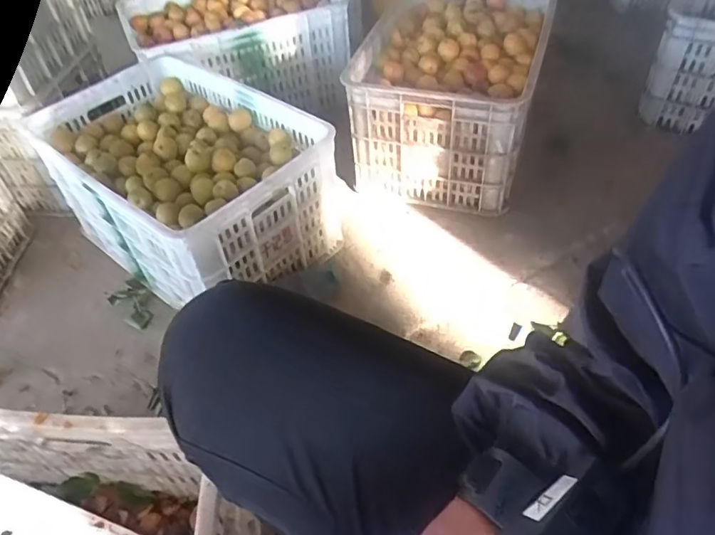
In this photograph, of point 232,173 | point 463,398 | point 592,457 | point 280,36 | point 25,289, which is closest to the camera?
point 592,457

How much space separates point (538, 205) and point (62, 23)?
0.958 metres

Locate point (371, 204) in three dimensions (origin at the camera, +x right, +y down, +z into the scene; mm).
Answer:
(27, -125, 1080)

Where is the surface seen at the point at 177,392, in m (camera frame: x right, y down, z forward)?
(-0.135, 0.094, 0.411)

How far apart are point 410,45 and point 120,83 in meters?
0.530

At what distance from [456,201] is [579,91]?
0.318 meters

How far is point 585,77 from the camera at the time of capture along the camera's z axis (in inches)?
39.16

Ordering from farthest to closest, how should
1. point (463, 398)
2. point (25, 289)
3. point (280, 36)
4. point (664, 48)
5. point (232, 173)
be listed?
1. point (25, 289)
2. point (232, 173)
3. point (280, 36)
4. point (664, 48)
5. point (463, 398)

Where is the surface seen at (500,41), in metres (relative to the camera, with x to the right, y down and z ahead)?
(0.226, -0.357, 0.862)

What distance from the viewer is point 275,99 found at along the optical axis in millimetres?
875

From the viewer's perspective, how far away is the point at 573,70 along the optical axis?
943mm

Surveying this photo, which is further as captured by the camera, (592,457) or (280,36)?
(280,36)

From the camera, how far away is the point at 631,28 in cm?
80.4

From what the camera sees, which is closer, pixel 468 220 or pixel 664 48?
pixel 664 48

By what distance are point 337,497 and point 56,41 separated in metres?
1.006

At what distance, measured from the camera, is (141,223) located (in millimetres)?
791

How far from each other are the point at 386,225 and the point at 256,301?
68.7 centimetres

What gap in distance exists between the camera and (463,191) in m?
1.001

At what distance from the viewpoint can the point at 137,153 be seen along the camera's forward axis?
95.8cm

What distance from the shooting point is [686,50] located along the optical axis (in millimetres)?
633

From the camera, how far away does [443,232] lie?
1041mm

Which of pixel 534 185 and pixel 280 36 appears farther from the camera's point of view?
pixel 534 185

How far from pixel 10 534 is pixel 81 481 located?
0.775ft
